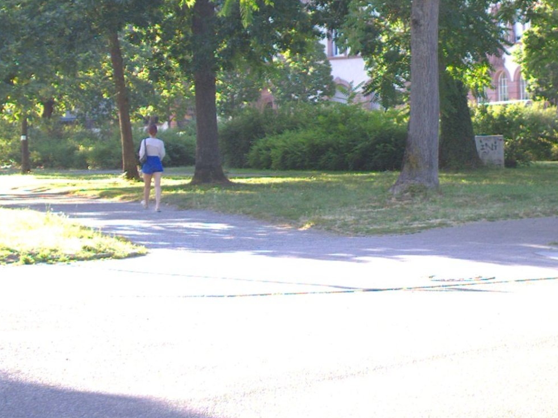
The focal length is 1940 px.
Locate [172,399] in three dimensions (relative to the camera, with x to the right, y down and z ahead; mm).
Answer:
(-583, 1032, 10639)

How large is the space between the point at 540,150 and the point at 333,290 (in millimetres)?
37872

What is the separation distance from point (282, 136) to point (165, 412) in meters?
54.5

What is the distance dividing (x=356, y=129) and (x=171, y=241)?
3336 cm

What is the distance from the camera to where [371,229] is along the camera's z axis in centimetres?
2610

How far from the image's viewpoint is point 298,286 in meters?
19.6

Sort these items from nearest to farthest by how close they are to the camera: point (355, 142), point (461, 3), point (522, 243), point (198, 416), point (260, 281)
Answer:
1. point (198, 416)
2. point (260, 281)
3. point (522, 243)
4. point (461, 3)
5. point (355, 142)

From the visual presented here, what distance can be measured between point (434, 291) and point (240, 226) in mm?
11019

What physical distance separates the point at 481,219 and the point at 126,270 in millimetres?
6018

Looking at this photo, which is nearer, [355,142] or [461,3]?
[461,3]

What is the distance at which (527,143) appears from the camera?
5638 centimetres

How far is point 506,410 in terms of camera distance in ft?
33.3

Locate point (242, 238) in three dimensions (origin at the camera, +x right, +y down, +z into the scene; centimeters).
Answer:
(-49, 39, 2643)

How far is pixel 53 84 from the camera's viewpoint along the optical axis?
31.2m

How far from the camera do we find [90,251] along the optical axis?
961 inches

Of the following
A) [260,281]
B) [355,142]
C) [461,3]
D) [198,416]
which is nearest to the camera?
[198,416]

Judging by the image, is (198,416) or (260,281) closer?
(198,416)

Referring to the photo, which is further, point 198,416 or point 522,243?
point 522,243

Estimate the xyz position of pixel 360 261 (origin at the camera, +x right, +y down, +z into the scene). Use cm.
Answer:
(91, 59, 2186)

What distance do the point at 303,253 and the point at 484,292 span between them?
237 inches

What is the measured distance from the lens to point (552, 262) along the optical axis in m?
21.2

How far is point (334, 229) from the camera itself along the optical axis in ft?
88.9

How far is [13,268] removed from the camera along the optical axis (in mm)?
23204
